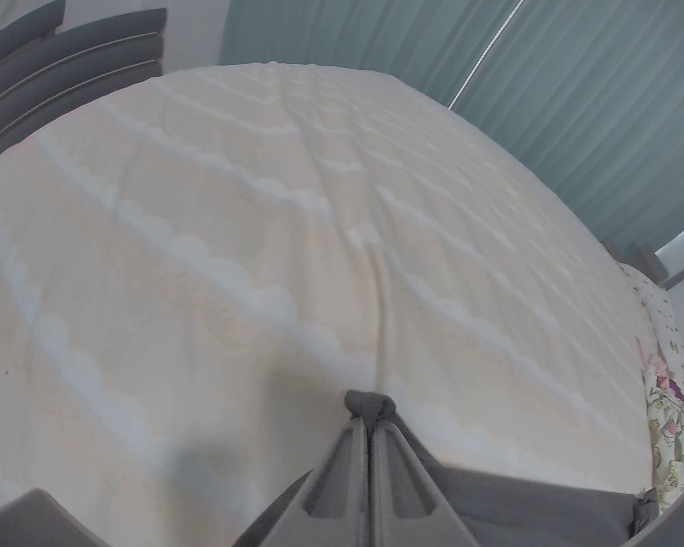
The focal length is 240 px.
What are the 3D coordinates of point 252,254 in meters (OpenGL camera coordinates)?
(-0.048, 0.011, -0.127)

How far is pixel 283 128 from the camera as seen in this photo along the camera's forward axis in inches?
8.89

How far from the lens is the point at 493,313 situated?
0.537 ft

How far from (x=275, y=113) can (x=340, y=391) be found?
289 millimetres

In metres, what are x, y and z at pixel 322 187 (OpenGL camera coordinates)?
(-0.016, 0.065, -0.179)

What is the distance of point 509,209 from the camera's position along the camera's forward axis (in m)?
0.326

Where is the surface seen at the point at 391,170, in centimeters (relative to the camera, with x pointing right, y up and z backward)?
(5.0, 11.0, -24.1)

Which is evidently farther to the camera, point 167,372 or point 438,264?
point 438,264

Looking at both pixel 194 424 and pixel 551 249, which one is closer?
pixel 194 424

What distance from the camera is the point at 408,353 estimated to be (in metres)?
0.119

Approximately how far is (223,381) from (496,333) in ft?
0.579

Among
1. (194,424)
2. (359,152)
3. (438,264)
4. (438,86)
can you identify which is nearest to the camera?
(194,424)

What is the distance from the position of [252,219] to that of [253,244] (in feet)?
0.067

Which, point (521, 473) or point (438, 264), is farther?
point (438, 264)

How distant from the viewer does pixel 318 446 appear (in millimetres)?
82

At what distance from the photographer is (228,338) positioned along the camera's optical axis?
3.85 inches

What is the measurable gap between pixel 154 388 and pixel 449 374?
0.145 meters

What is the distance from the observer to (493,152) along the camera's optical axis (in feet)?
1.964

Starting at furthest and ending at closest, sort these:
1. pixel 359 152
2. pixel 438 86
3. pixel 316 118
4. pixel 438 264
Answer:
pixel 438 86
pixel 316 118
pixel 359 152
pixel 438 264

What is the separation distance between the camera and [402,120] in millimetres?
402

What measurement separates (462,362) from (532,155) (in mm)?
1494

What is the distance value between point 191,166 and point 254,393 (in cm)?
16.7

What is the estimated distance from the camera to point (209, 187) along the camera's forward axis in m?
0.150
